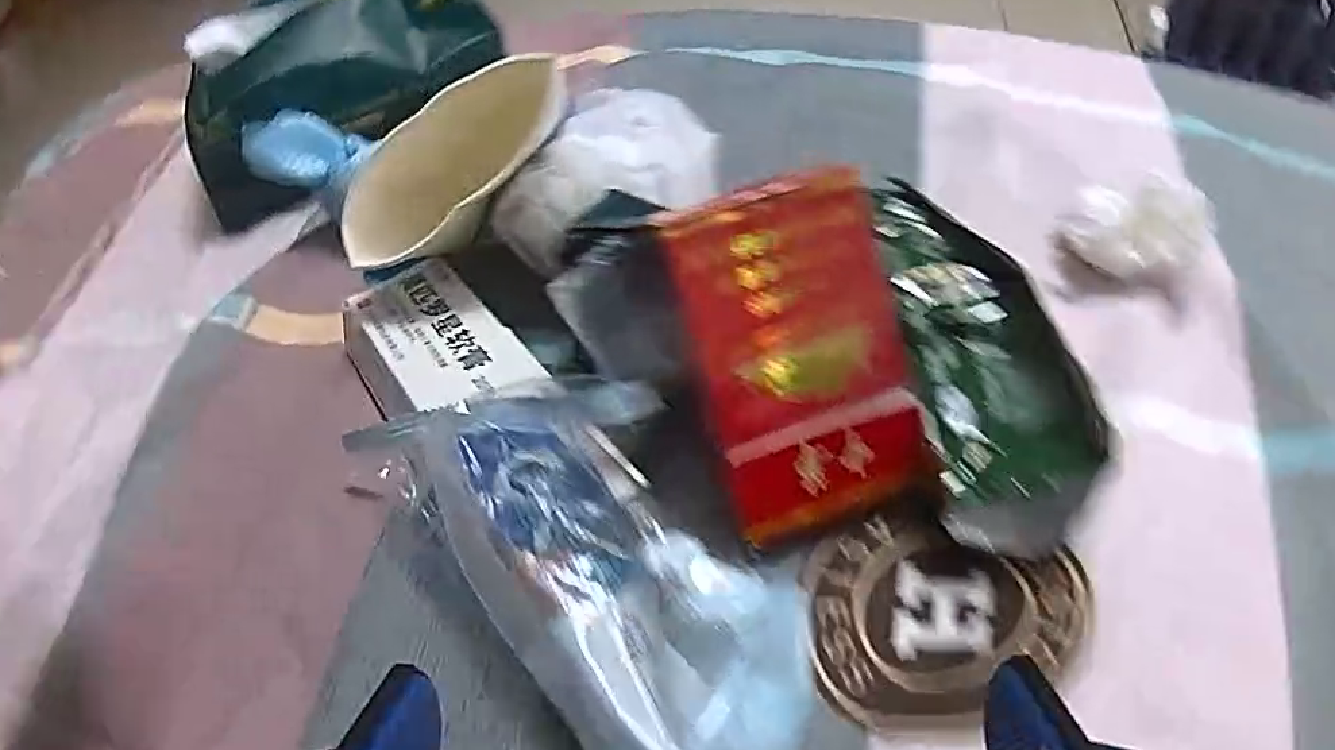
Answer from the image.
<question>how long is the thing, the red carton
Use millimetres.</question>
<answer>93</answer>
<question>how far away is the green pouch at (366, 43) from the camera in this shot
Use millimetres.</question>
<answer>322</answer>
